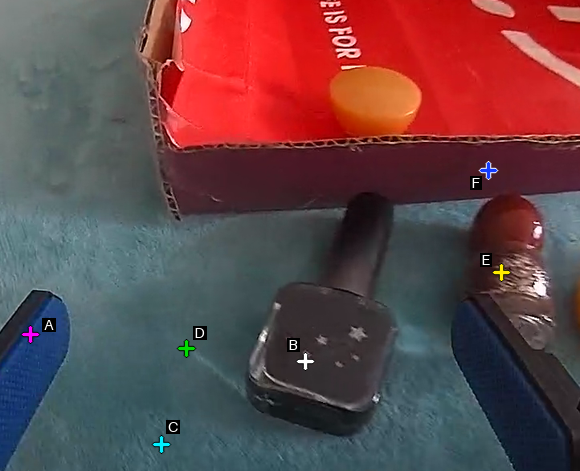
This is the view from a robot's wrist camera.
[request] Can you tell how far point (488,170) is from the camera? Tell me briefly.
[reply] 0.157 m, roughly.
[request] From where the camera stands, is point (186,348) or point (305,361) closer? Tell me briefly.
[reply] Going with point (305,361).
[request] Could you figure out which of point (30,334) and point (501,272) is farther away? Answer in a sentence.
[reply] The more distant is point (501,272).
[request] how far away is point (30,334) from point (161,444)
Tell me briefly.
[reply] Straight line: 0.049 m.
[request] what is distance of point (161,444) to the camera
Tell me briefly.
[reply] Depth: 0.121 m.
